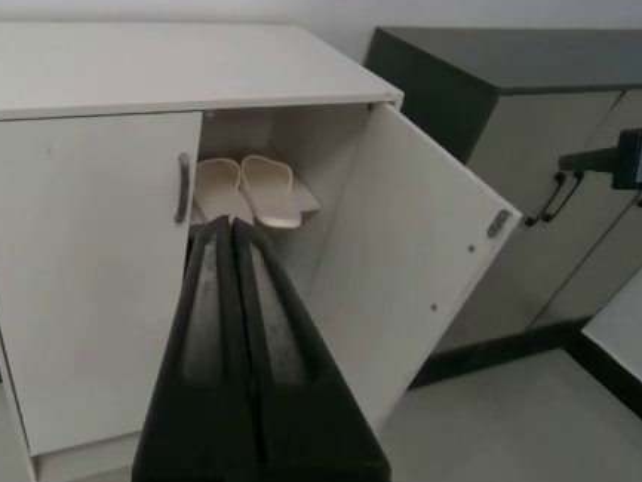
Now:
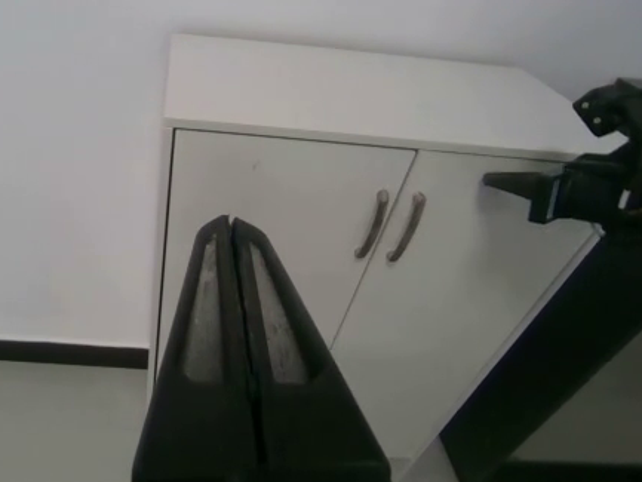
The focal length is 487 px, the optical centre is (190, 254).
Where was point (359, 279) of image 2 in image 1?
[185, 243]
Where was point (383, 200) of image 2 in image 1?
[185, 164]
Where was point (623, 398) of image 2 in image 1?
hidden
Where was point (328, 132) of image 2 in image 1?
[112, 105]
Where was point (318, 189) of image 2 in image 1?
[119, 163]
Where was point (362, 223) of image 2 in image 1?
[173, 189]
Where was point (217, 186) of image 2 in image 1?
[13, 176]
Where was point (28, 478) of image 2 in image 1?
out of view
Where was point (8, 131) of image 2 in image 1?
out of view
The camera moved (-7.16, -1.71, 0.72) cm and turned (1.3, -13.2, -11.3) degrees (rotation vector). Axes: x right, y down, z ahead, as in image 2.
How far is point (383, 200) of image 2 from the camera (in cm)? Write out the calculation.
Match in image 1: (185, 164)
Lens distortion: small
Corrected for the turn = (185, 164) rotated by (-1.3, 13.2, 11.3) degrees = (315, 185)
Parallax in x = 315 - 383 = -68 px
Pixels from centre = 315 - 190 = 125 px
Depth = (focal length · move right - pixels from centre · move ahead) / parallax = (487 · (-7.16) - 125 · 0.72) / (-68) = (-3486.92 - 90) / (-68) = -3576.92 / (-68) = 52.6 cm
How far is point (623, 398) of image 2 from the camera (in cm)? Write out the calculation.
Match in image 1: hidden, so can't triangulate
Depth by eye ≈ 78.1 cm
